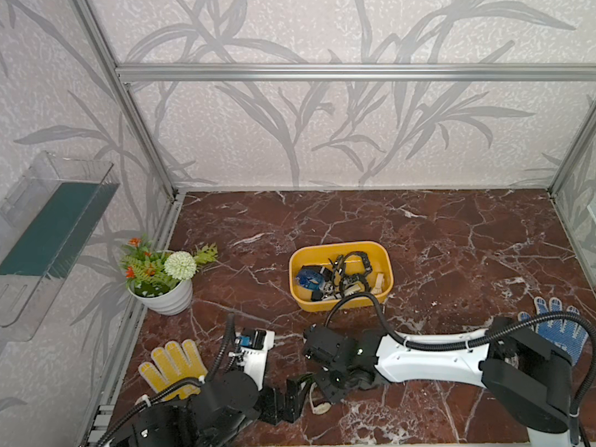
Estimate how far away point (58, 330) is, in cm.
80.9
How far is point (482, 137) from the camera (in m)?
1.139
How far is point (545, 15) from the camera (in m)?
0.886
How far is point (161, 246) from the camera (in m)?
1.132
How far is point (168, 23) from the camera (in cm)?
89.1
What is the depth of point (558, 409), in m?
0.474
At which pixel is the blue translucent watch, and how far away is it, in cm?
(312, 277), 97.4 cm
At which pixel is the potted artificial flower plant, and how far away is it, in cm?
(162, 283), 90.1 cm
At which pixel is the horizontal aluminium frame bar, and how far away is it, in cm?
(126, 72), 94.7 cm
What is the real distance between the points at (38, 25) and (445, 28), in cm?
81.1
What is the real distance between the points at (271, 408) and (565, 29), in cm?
98.6
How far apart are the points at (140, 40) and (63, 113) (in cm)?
24.1
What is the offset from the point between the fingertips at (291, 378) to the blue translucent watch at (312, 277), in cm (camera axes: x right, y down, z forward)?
1.6, -15.1, 24.5
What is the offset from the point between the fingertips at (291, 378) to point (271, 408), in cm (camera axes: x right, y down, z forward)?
-1.8, 0.6, -10.4
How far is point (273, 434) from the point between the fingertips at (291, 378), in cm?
16.6
